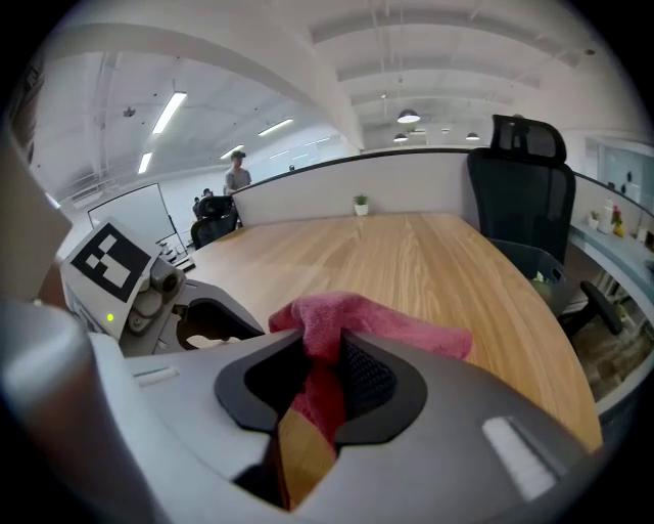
Locate the low partition with one point. If something is missing from the image, reply "unknown".
=> <430, 180>
At what distance from the camera does point <292, 260> appear (cm)?
=> 39 cm.
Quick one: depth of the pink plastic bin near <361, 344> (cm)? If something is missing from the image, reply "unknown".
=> unknown
